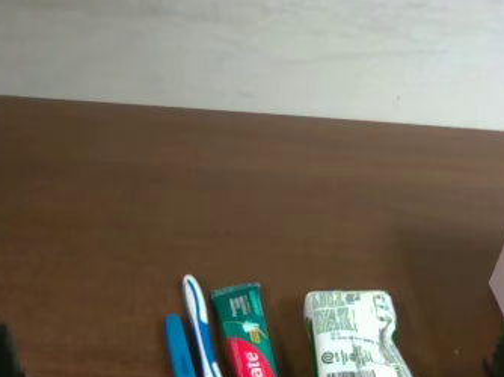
Question: For the TCP to reach the toothbrush seen at <208, 368>, what translation is needed in the TCP frame in centimetres? Reply in plain English.
Answer: 2.9 centimeters to the left, 15.0 centimeters down and 13.0 centimeters forward to reach the toothbrush seen at <208, 368>.

